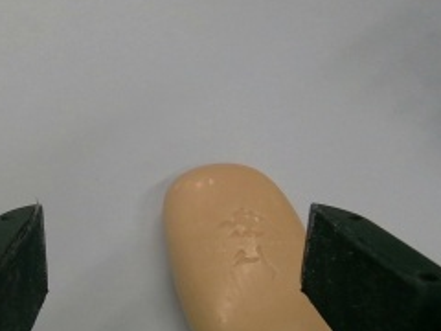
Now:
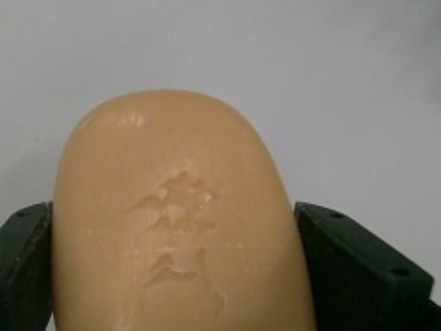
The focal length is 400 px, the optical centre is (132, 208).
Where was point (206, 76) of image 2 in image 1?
[250, 137]
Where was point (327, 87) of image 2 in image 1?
[357, 154]
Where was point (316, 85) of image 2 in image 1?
[347, 151]
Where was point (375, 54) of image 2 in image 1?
[398, 128]
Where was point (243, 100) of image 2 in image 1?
[282, 159]
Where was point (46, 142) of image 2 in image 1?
[109, 183]
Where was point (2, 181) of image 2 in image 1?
[69, 214]
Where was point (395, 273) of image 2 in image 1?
on the gripper
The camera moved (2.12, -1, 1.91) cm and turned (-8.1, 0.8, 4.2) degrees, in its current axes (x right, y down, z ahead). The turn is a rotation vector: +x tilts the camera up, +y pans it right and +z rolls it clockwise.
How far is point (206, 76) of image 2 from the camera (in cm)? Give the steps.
Match in image 1: (250, 137)
Lens distortion: small
With the camera's turn undone = (250, 137) rotated by (8.1, -0.8, -4.2) degrees = (240, 69)
Disparity in x = 240 - 206 = 34 px
Pixels from centre = 240 - 132 = 108 px
Depth = (focal length · move right - pixels from centre · move ahead) / disparity = (400 · 2.12 - 108 · 1.91) / 34 = (848 - 206.28) / 34 = 641.72 / 34 = 18.9 cm
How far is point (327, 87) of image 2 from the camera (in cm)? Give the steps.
Match in image 1: (357, 154)
Lens distortion: small
With the camera's turn undone = (357, 154) rotated by (8.1, -0.8, -4.2) degrees = (350, 79)
Disparity in x = 350 - 327 = 23 px
Pixels from centre = 350 - 132 = 218 px
Depth = (focal length · move right - pixels from centre · move ahead) / disparity = (400 · 2.12 - 218 · 1.91) / 23 = (848 - 416.38) / 23 = 431.62 / 23 = 18.8 cm
